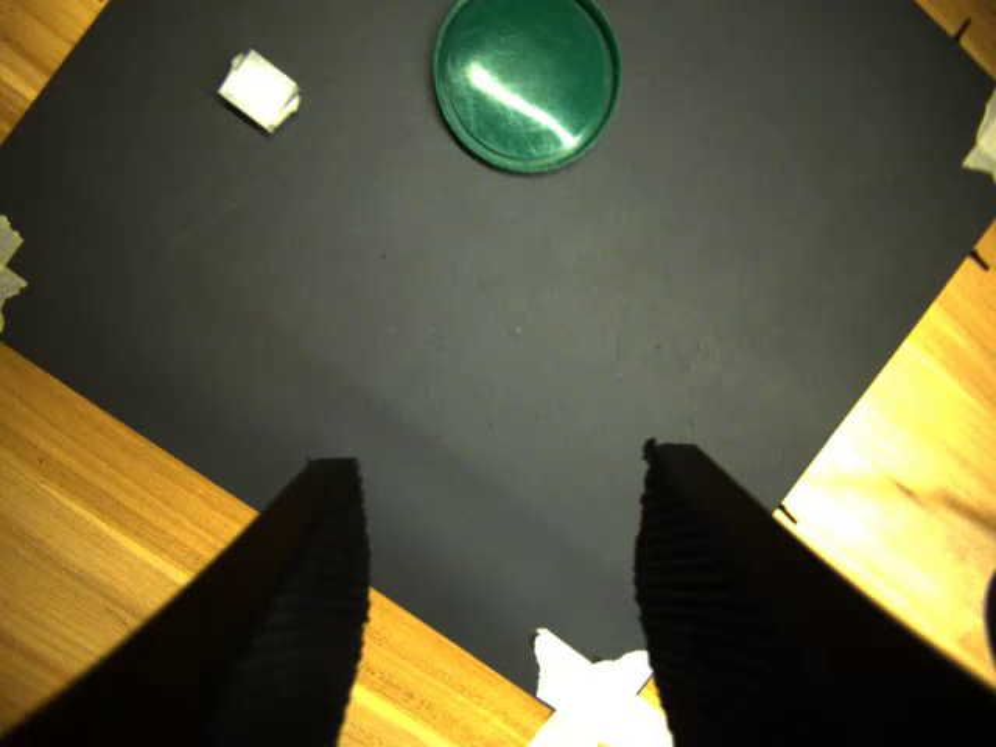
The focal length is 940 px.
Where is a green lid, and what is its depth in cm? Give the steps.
Pixel: (523, 69)
Edge pixels: (436, 86), (618, 86)
Span in the image = 618 - 436 = 182 px
Physical span: about 7.6 cm
Depth = focal length * physical span / span in the image = 940 * 7.6 / 182 = 39.3 cm
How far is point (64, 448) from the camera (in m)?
0.39
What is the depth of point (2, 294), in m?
0.39
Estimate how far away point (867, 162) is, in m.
0.41
